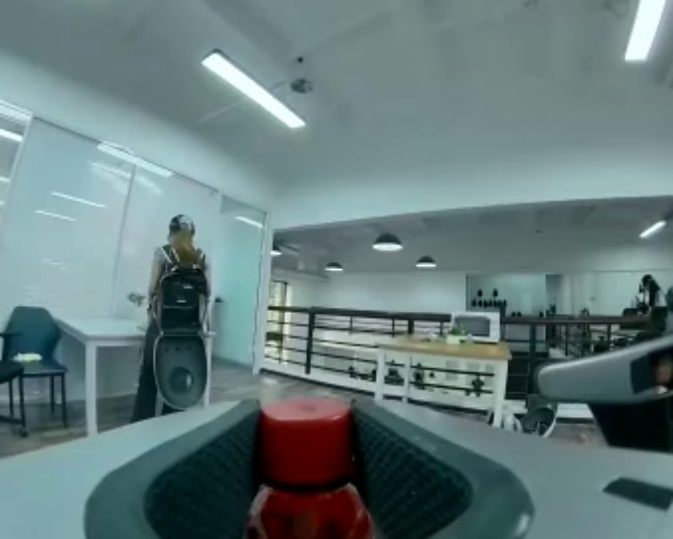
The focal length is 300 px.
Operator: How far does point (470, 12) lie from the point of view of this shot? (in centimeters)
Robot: That's 223.3 cm.
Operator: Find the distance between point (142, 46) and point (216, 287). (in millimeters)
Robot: It comes to 3406 mm.
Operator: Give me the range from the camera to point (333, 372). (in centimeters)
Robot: Looks like 414.2 cm.
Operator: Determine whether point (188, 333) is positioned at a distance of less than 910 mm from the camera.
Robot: no
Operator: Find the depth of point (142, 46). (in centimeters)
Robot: Close to 229.6 cm.
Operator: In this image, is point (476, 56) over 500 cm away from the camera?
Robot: no
